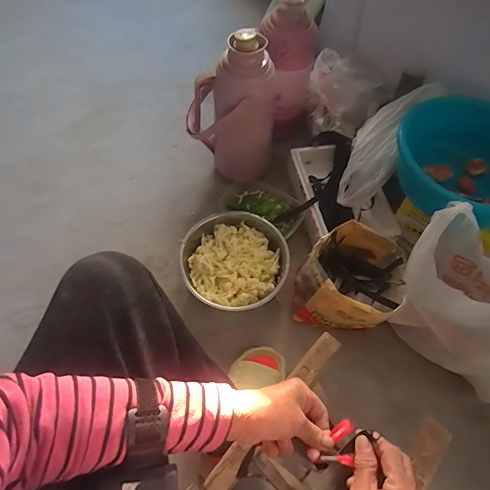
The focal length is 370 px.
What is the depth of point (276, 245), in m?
0.84
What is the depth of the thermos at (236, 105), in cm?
88.7
